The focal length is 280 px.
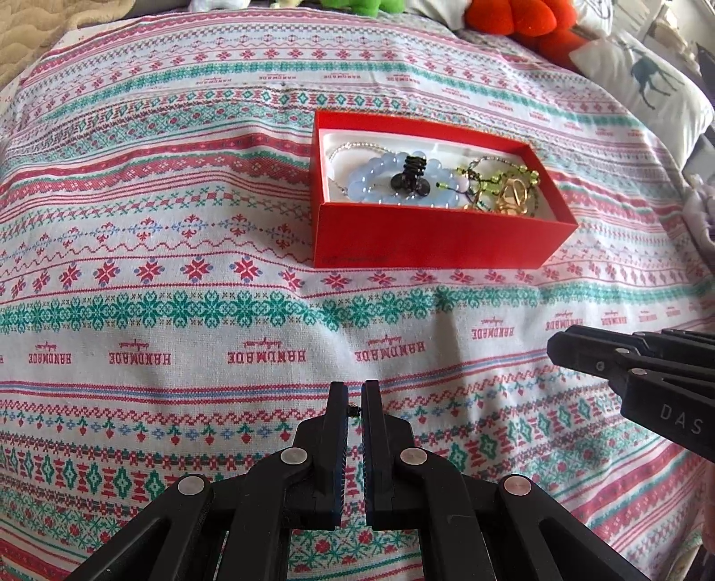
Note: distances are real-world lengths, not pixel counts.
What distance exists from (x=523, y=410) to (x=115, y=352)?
0.808 feet

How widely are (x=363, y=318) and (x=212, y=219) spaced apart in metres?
0.111

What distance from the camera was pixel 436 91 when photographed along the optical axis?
333mm

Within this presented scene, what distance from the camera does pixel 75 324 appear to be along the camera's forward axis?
139 millimetres

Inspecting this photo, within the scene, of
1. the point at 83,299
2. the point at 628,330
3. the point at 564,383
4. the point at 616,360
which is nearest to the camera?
the point at 616,360

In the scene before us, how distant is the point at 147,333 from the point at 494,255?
0.225 m

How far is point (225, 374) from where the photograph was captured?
157 mm

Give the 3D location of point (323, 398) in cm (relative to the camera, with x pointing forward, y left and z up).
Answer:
(16.5, 1.8, -5.1)

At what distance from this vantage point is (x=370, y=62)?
326mm

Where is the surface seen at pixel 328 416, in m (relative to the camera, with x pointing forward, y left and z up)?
(0.098, 0.009, -0.036)

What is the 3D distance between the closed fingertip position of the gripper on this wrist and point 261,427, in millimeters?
58

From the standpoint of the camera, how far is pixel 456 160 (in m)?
0.228

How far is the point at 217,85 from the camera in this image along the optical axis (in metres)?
0.261

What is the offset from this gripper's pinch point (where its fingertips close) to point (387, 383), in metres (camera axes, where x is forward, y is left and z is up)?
(0.051, -0.017, -0.012)

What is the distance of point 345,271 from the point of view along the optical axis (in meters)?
0.210

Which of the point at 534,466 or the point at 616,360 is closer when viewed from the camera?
the point at 616,360

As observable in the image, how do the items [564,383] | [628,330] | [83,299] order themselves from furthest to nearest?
[628,330] > [564,383] > [83,299]

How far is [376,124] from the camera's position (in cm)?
21.5

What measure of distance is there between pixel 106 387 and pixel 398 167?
0.227 meters

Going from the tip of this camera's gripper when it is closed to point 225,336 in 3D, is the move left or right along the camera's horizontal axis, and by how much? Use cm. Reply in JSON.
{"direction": "left", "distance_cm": 7.0}

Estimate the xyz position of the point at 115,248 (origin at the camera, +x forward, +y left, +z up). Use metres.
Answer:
(0.160, 0.148, 0.032)

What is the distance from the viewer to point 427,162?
0.212 m

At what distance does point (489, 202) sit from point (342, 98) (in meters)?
0.178

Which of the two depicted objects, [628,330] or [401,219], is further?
[628,330]

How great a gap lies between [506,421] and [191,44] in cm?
51.1

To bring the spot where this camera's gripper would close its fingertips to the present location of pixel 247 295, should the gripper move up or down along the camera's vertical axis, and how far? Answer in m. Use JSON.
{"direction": "up", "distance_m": 0.037}
